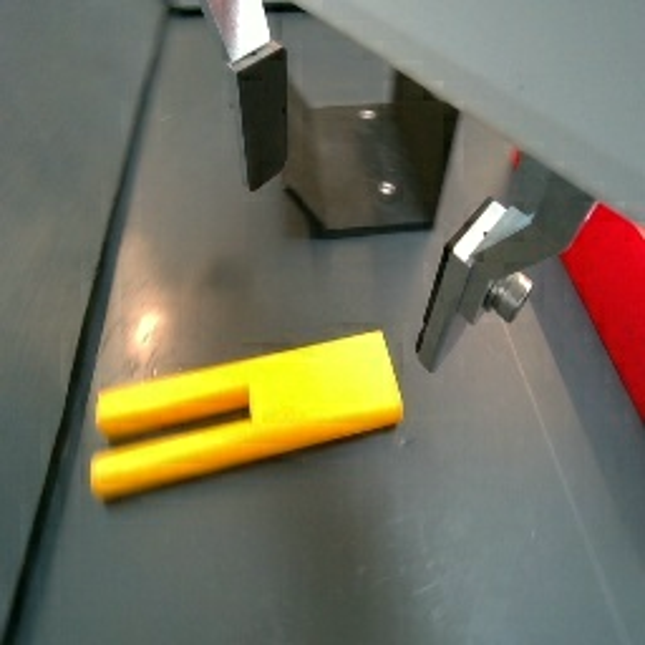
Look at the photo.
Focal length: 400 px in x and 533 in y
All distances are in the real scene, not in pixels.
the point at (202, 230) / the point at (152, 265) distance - 0.039 meters.
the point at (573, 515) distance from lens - 0.187 meters.
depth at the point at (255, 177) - 0.152 meters.
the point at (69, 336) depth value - 0.216 meters.
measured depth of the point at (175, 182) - 0.304 meters.
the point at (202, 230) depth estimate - 0.278 meters.
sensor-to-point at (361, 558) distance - 0.177 meters.
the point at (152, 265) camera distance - 0.262 meters.
